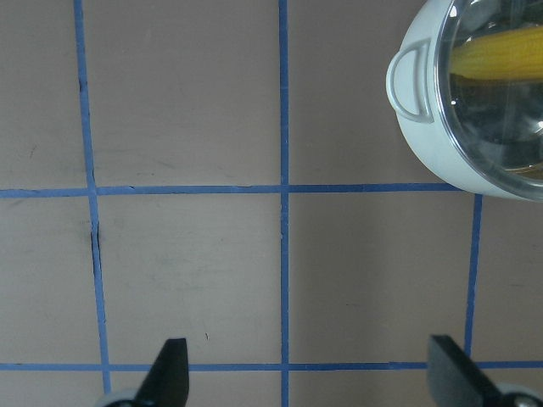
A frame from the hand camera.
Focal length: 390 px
Depth order question: does the pot seen at x=424, y=127 come after the spot at pixel x=178, y=255 going away from the camera? No
Depth order question: does the spot at pixel x=509, y=129 come after the spot at pixel x=304, y=269 going away from the camera? No
I'd like the distance from the camera to the spot at pixel x=11, y=55. Use inches. 18.3
